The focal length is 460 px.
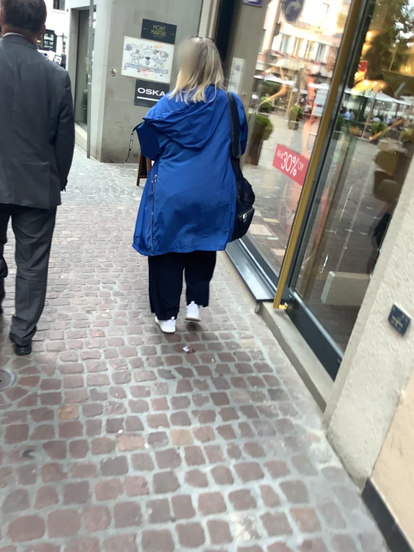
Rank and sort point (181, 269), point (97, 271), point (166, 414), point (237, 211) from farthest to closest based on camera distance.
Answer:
1. point (97, 271)
2. point (181, 269)
3. point (237, 211)
4. point (166, 414)

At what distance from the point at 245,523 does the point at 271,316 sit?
1551 mm

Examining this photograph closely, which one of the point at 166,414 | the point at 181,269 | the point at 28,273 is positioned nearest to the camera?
the point at 166,414

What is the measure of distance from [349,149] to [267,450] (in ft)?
5.66

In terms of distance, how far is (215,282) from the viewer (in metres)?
3.58

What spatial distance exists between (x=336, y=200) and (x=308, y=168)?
0.98ft

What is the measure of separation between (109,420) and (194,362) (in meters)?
0.63

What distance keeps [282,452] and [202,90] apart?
1.68 metres

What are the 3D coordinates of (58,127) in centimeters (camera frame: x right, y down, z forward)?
(-67, -64, 206)

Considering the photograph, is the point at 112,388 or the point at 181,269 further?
the point at 181,269

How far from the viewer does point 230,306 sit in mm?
3191

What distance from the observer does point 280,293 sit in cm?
300

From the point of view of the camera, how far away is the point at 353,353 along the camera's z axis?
1872 millimetres

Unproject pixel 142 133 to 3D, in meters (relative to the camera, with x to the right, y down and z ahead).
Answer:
(-0.33, -0.70, 2.34)

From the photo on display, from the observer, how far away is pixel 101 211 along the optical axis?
4848mm

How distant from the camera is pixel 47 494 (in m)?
1.59

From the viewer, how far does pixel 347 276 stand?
3154mm

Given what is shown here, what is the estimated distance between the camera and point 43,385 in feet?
7.02

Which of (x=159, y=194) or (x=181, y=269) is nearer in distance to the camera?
(x=159, y=194)

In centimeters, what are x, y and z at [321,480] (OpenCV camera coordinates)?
(45, 83, 180)

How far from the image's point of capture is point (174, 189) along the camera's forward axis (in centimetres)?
228

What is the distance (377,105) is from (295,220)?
115 cm

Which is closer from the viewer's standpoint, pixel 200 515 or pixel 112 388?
pixel 200 515
